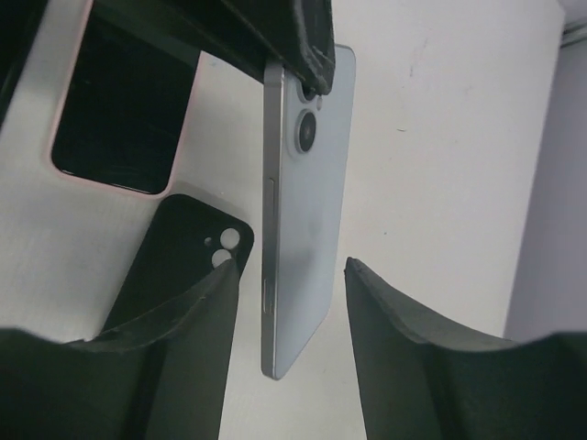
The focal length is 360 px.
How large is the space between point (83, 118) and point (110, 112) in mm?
16

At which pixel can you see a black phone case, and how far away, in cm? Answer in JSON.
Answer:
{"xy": [178, 266], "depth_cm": 25.6}

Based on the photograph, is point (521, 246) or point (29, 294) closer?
point (29, 294)

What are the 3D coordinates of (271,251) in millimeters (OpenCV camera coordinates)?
(-8, 9, 127)

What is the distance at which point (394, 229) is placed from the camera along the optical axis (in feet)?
1.24

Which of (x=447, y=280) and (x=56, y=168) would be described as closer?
(x=56, y=168)

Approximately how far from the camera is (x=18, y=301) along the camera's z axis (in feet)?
0.69

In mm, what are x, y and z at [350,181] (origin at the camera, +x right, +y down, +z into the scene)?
(54, -42, 345)

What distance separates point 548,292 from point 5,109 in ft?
2.08

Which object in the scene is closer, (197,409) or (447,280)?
(197,409)

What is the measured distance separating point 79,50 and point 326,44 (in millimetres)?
183

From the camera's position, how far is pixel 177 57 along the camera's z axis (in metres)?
0.25

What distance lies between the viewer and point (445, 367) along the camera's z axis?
0.167ft

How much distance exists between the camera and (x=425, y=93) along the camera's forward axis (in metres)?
0.40

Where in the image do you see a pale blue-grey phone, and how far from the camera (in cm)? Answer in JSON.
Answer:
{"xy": [304, 202], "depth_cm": 14.1}

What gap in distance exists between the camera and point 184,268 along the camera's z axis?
0.849ft

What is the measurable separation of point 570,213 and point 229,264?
0.58 metres

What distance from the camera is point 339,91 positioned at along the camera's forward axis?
15.6 centimetres

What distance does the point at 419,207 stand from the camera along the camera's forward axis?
39.8 centimetres
